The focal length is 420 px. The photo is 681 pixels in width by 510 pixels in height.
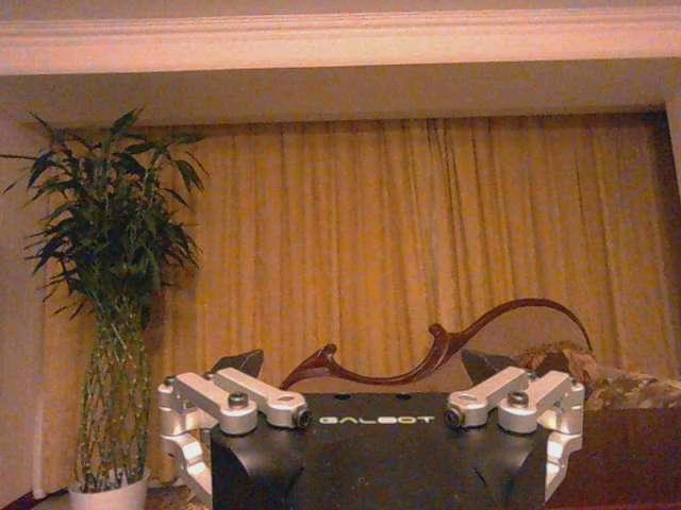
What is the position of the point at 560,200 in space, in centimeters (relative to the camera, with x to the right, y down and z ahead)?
(148.9, -40.5, 284.2)

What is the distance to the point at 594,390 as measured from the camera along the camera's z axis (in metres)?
1.768

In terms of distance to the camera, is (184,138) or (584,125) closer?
(184,138)

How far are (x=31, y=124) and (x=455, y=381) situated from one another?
2891mm

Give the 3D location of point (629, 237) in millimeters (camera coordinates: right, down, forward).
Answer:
(1951, -150, 2817)

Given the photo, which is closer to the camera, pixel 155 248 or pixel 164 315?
pixel 155 248

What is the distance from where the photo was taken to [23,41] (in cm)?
200.9

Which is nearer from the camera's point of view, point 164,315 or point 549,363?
point 549,363

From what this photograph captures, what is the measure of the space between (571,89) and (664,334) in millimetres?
1713

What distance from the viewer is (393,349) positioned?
106.13 inches

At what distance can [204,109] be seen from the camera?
248.6 cm

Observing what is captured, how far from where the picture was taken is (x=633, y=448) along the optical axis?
0.736 m

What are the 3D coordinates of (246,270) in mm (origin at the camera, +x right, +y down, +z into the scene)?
(-617, 70, 2706)

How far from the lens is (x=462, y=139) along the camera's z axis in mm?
2877

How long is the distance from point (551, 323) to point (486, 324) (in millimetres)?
329

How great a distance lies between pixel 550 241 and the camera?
2.803 m

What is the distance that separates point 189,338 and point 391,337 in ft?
4.189

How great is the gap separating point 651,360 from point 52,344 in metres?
3.826

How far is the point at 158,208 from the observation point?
2146 mm

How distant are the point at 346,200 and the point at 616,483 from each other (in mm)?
2323

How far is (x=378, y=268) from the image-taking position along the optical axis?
2736 mm
